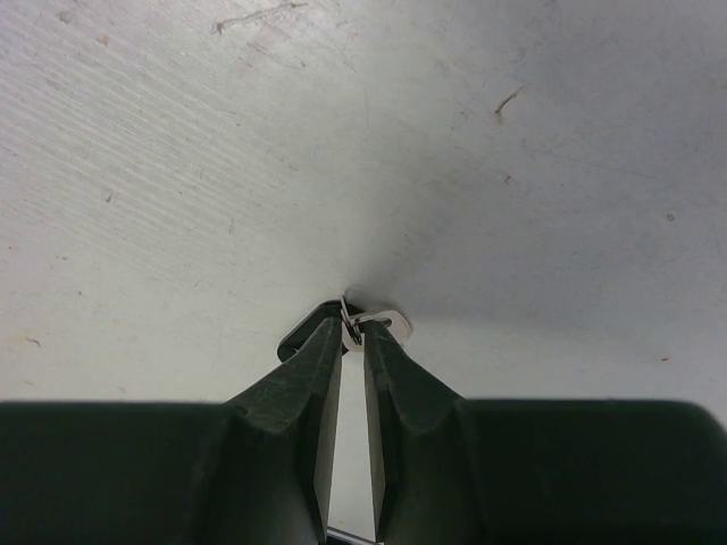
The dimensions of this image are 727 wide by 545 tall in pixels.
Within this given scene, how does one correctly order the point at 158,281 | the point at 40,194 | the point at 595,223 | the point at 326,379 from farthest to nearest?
1. the point at 158,281
2. the point at 40,194
3. the point at 595,223
4. the point at 326,379

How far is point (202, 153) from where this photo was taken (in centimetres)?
12.1

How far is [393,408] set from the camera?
0.07 meters

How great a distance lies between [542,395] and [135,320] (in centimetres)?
16.8

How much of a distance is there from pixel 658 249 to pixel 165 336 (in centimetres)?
18.0

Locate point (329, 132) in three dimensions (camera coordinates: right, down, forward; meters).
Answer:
(-0.008, -0.035, 0.112)

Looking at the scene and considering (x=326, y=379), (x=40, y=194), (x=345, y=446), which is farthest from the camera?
(x=345, y=446)

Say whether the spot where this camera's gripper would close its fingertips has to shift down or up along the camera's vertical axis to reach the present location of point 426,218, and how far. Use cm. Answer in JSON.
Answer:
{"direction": "up", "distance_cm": 3.3}

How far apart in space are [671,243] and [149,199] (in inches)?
5.92

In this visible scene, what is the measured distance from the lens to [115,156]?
0.13 metres

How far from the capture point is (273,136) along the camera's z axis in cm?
11.5

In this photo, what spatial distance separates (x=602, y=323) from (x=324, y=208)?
9.8 cm

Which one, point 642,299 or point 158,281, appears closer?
point 642,299

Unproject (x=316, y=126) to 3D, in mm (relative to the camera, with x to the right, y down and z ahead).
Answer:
(-11, -36, 111)

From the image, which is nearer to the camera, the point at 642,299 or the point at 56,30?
the point at 56,30

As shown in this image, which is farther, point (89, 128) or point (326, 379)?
point (89, 128)

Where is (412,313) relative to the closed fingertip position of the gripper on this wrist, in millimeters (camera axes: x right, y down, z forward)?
(21, -4, 6)

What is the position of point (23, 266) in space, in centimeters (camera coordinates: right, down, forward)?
(-12.8, -0.2, 16.7)

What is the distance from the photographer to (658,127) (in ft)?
0.33

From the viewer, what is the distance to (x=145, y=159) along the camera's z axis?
0.12 m

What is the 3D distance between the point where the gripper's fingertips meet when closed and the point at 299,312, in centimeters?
2.5

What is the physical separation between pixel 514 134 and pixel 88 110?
0.11 m

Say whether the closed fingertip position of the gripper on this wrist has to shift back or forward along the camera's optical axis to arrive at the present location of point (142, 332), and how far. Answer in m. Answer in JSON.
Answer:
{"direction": "forward", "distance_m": 0.038}

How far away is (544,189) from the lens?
0.11m

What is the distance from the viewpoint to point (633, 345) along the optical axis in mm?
152

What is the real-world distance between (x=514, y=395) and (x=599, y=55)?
0.13m

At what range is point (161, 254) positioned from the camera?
152 millimetres
